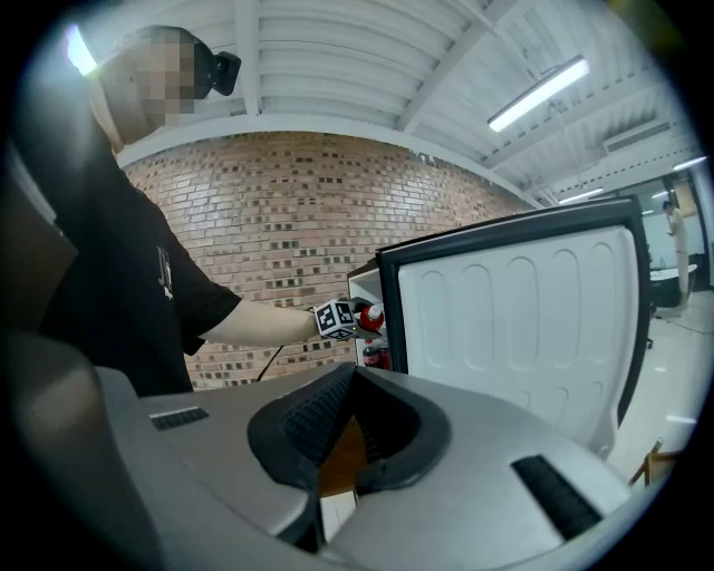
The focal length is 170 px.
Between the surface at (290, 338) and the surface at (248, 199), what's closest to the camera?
the surface at (290, 338)
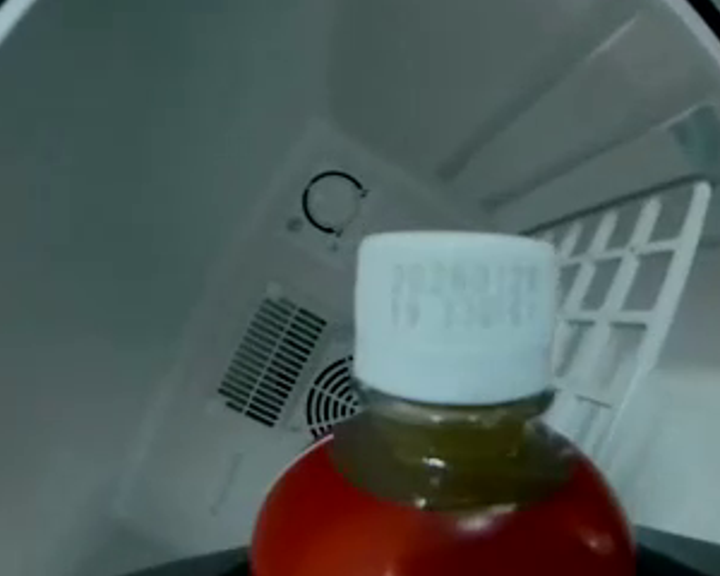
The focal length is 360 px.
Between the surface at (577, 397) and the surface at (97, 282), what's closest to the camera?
the surface at (577, 397)
